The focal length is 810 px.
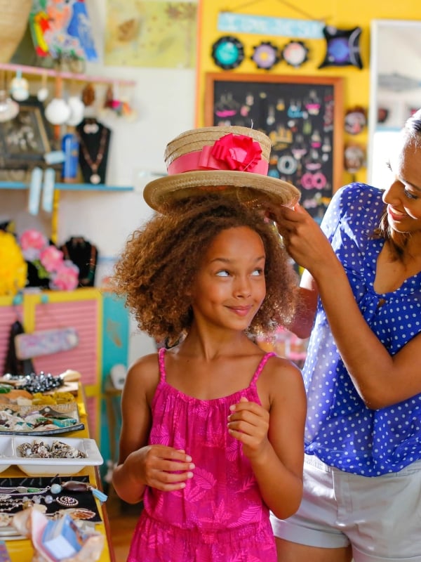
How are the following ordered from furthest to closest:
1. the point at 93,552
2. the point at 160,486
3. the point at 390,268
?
1. the point at 390,268
2. the point at 160,486
3. the point at 93,552

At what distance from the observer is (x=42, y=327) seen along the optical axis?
346 centimetres

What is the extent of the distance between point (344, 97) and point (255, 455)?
10.3 feet

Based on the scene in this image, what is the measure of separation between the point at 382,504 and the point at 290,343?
243cm

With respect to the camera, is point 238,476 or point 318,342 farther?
point 318,342

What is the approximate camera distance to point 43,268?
3.48 meters

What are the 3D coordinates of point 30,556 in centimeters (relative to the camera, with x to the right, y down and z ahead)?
(-24, 37, 109)

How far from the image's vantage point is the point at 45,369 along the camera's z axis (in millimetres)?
3453

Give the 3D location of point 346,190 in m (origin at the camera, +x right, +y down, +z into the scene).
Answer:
(0.29, -0.19, 1.73)

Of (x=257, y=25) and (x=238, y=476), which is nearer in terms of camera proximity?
(x=238, y=476)

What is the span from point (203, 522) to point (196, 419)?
17 cm

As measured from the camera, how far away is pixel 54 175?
142 inches

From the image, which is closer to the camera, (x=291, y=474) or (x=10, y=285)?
(x=291, y=474)

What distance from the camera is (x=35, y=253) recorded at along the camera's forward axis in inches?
136

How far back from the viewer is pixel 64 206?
13.1 feet

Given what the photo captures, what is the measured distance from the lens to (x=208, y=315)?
1.45 meters

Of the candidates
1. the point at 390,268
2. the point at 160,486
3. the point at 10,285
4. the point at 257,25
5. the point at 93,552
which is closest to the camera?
the point at 93,552

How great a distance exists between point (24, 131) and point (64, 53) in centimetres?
40

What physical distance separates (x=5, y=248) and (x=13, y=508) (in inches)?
83.4

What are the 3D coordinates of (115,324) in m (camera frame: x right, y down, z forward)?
(-0.44, 0.20, 3.78)

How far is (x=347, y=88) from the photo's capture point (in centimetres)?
415

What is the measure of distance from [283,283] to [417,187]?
0.32 meters

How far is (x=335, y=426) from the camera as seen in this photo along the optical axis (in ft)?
5.29
